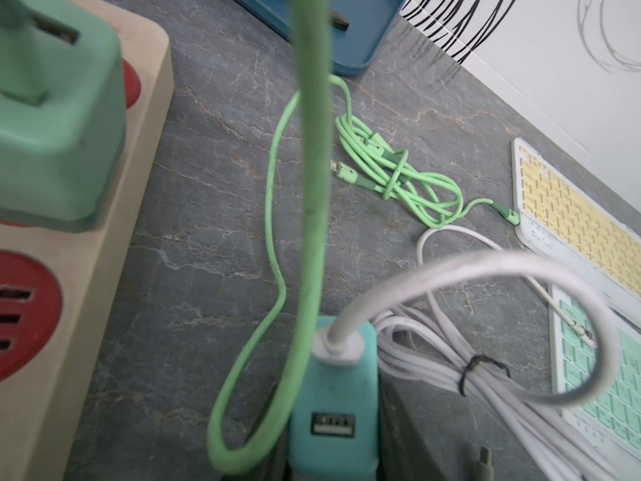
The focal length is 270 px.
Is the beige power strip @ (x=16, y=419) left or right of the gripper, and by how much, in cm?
Just about 8.3 cm to the left.
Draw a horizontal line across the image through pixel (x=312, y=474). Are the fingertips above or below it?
The fingertips appear above pixel (x=312, y=474) in the image.
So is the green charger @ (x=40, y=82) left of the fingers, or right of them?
Pretty sure it's left.
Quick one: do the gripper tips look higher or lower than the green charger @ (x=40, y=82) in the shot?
In the shot, the gripper tips appear lower than the green charger @ (x=40, y=82).
